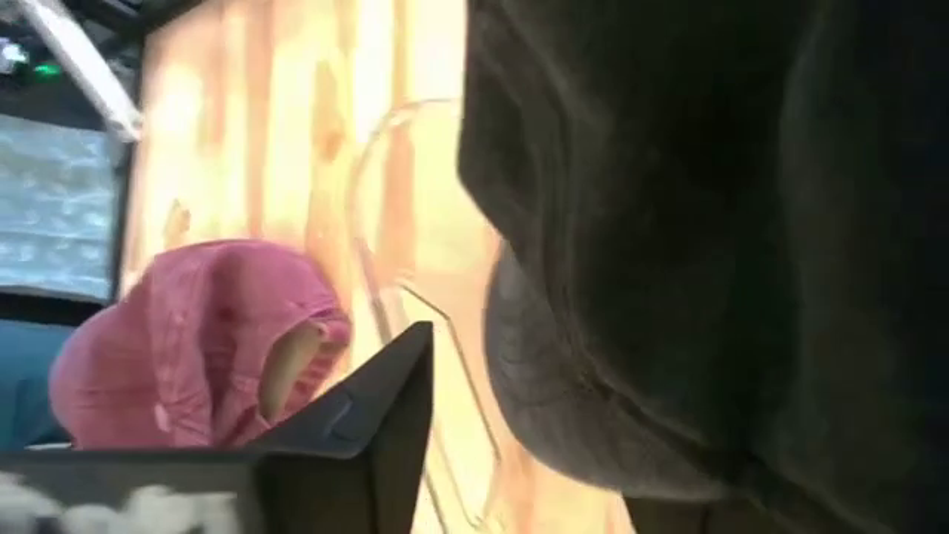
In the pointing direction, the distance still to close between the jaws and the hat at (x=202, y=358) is fourteen centimetres.
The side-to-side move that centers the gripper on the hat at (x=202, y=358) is sixteen centimetres to the left.
